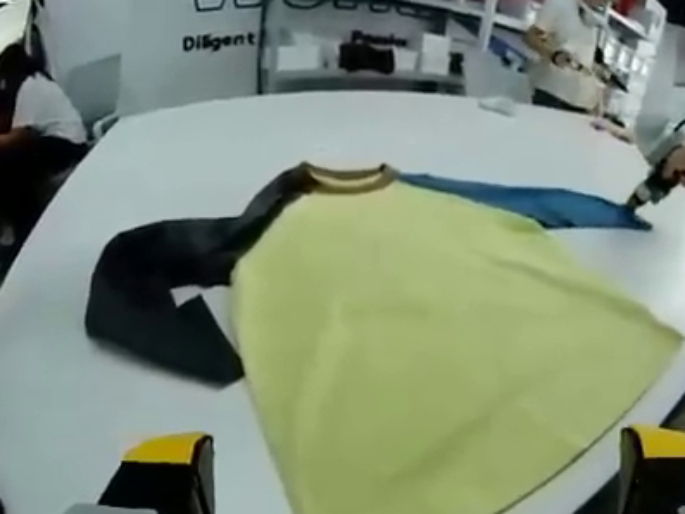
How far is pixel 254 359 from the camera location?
0.24 meters

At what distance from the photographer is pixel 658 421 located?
0.581 ft

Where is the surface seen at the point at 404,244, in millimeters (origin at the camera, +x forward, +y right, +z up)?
(363, 62, 13)

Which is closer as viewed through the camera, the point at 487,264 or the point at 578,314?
the point at 578,314

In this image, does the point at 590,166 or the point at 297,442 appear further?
the point at 590,166

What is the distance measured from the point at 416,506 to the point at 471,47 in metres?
3.12

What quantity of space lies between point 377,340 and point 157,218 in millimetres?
316

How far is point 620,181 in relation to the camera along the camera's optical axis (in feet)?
2.08

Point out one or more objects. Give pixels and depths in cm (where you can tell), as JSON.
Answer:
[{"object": "white table", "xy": [31, 376]}, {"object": "shirt", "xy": [428, 325], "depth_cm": 27.2}]

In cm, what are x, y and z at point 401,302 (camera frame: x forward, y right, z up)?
(29.2, 4.7, -3.7)

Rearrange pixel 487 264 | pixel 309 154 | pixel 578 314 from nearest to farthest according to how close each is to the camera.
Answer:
pixel 578 314
pixel 487 264
pixel 309 154

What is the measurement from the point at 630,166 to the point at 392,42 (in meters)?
2.44

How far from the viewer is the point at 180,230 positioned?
316mm

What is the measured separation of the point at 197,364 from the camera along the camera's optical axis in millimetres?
233

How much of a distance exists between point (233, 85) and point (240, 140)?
213.4 centimetres

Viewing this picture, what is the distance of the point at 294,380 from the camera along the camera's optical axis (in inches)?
8.97

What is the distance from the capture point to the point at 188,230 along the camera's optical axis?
0.32 meters

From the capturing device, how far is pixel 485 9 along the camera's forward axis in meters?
2.05
